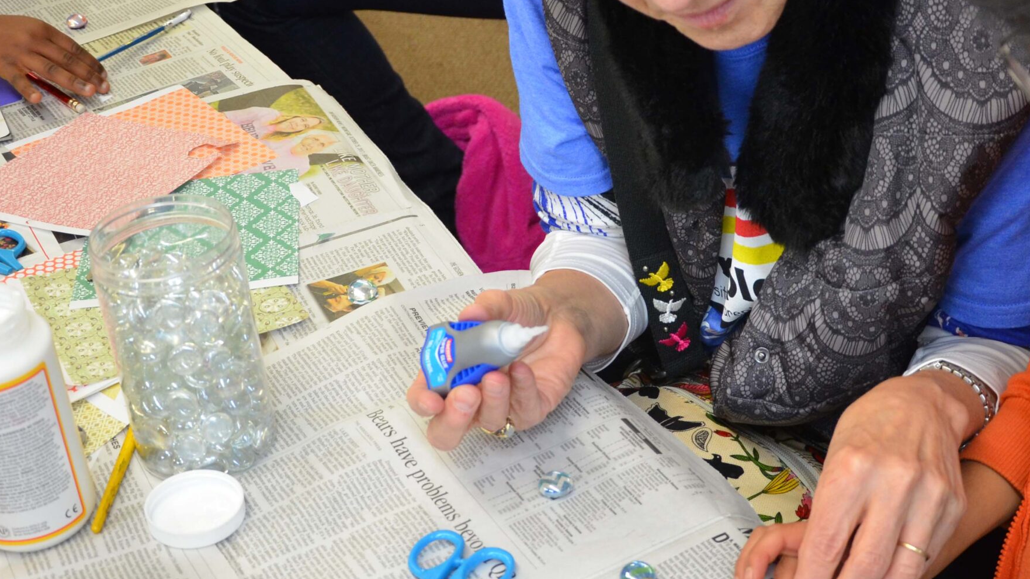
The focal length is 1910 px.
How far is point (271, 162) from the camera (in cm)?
144.3
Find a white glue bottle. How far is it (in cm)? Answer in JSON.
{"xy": [6, 416], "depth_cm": 101.0}
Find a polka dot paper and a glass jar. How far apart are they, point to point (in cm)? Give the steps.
Polka dot paper: pixel (89, 173), depth ≈ 143.1 cm
Glass jar: pixel (183, 334), depth ≈ 113.8 cm
Difference across the image ≈ 18.2 cm
Depth difference = 143.1 − 113.8 = 29.3 cm
Total distance = √(difference across the image² + depth difference²) = √(18.2² + 29.3²) = 34.5 cm
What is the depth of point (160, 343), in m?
1.134
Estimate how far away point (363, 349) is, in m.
1.254
